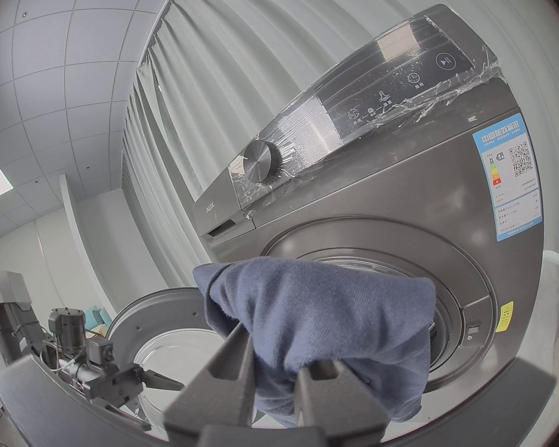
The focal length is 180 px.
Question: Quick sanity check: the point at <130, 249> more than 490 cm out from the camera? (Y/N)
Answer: N

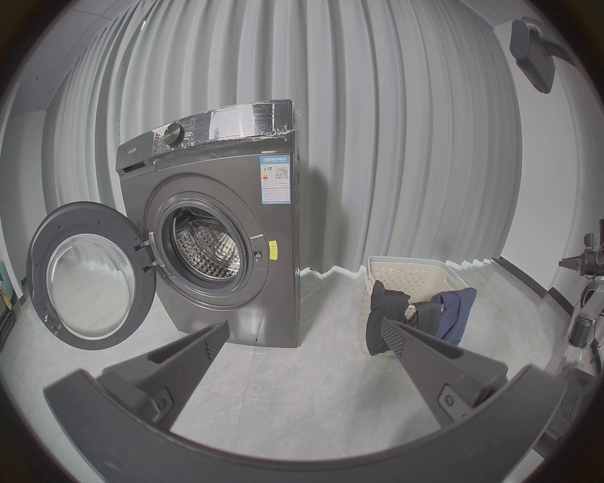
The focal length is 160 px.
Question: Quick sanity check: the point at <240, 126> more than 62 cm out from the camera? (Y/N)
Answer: N

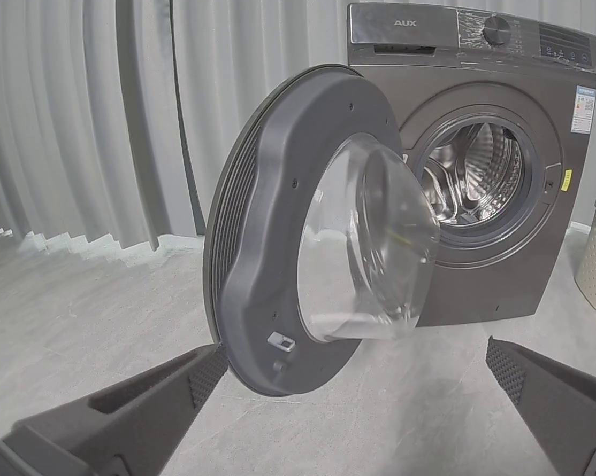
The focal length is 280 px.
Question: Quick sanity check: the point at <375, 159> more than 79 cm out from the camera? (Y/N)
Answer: N

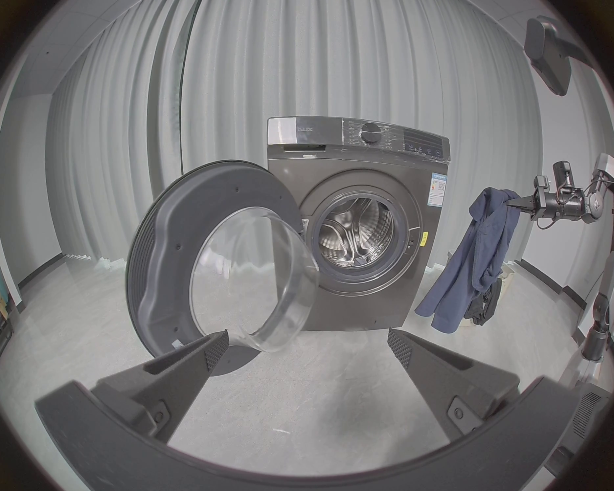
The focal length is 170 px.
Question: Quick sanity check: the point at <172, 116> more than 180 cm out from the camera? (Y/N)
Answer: N

